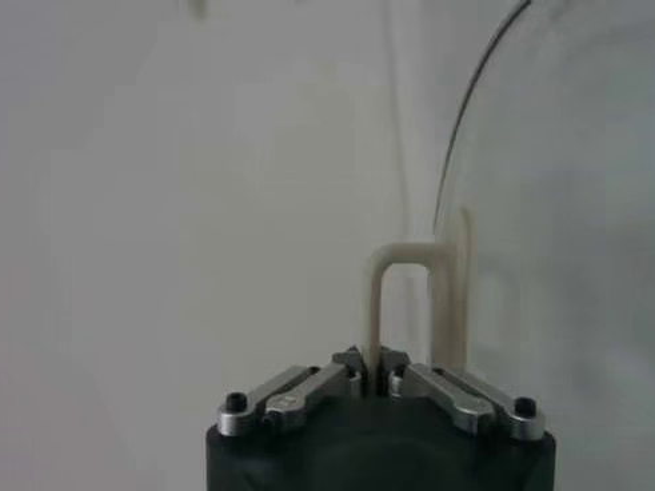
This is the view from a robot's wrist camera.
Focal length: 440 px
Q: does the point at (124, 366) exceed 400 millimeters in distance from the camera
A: Yes.
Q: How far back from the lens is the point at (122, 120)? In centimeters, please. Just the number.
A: 59.1
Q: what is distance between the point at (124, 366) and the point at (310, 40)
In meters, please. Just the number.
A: 0.505
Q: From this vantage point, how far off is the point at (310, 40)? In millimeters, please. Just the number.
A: 579
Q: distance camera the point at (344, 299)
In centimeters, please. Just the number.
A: 60.3
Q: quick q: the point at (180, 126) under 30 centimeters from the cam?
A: No.
